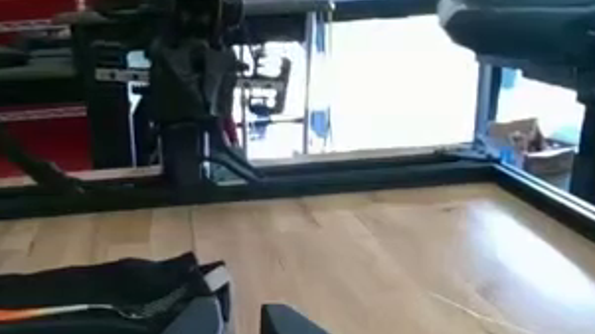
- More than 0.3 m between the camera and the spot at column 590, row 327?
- Yes.
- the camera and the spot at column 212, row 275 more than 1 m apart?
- No.
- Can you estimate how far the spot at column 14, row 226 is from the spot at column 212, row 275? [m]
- 0.279 m.
